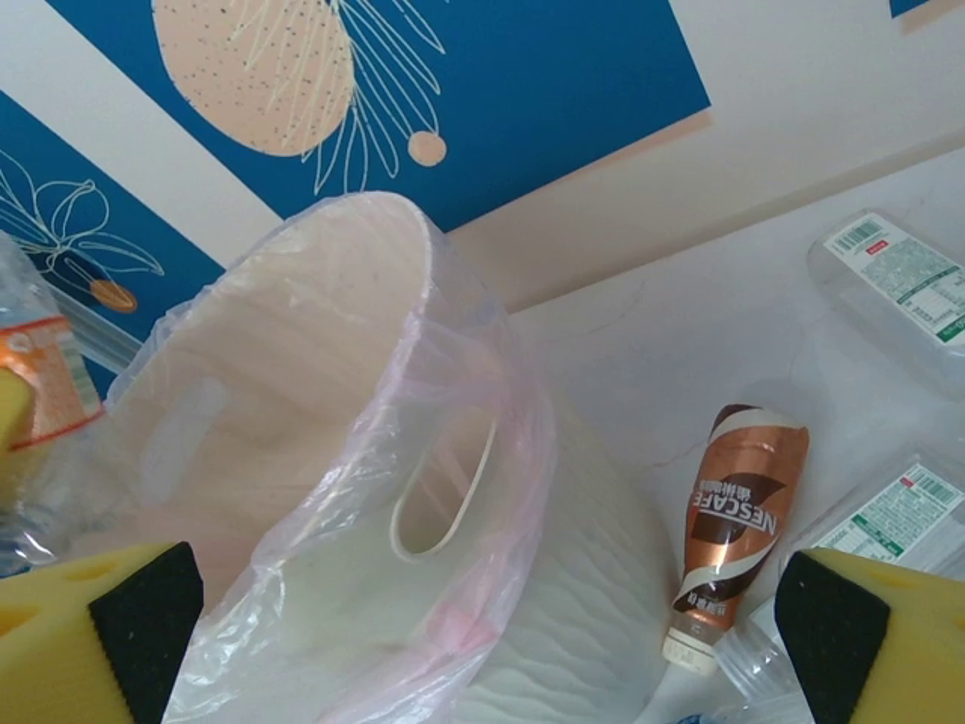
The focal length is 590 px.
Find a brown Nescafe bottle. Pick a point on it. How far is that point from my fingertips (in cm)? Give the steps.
Where the fingertips would meet: at (487, 573), depth ~ 9.4 cm
Brown Nescafe bottle: at (738, 521), depth ~ 35.0 cm
Forward = object depth - fingertip depth = 35.0 - 9.4 = 25.6 cm
Right of the fingertips ~ 15.2 cm
Down from the fingertips ~ 6.1 cm
Straight-line distance = sqrt(forward**2 + right**2 + down**2) = sqrt(25.6**2 + 15.2**2 + 6.1**2) = 30.4 cm
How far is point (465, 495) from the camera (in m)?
0.224
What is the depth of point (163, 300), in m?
0.763
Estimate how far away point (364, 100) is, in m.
0.510
